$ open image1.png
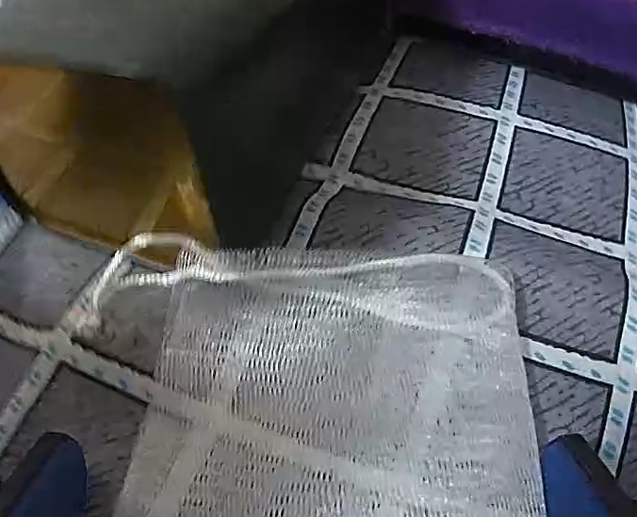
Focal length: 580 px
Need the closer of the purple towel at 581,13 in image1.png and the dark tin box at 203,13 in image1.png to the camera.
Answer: dark tin box
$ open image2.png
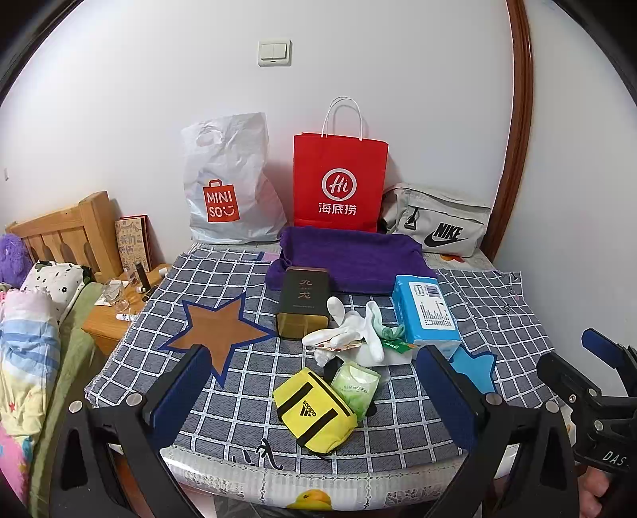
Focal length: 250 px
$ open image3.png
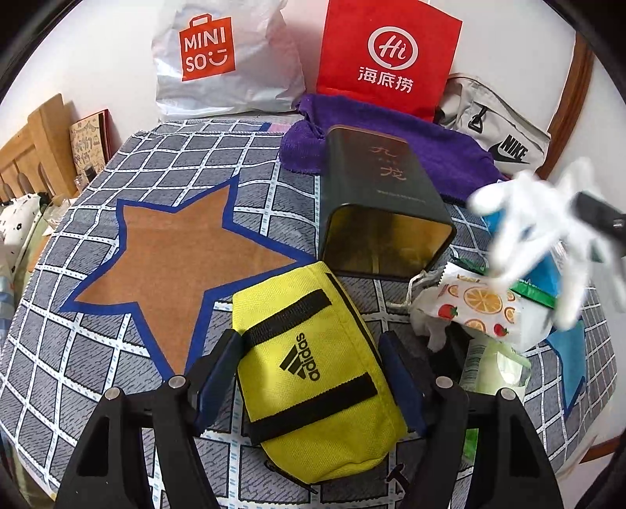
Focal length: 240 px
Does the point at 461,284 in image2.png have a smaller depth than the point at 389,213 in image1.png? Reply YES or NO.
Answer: NO.
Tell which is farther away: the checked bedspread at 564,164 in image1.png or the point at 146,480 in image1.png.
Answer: checked bedspread at 564,164 in image1.png
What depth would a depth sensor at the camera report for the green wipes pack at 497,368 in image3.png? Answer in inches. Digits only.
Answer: 4.0
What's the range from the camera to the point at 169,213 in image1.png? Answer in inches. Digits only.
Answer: 4.8
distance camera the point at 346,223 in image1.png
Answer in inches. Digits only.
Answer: 5.9
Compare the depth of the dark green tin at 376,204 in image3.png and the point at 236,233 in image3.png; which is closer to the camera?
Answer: dark green tin at 376,204 in image3.png
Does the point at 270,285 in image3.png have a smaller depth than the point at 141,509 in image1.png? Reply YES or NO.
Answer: NO.
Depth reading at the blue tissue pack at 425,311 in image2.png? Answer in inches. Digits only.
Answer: 14.7
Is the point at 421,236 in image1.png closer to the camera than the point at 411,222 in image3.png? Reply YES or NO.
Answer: NO.
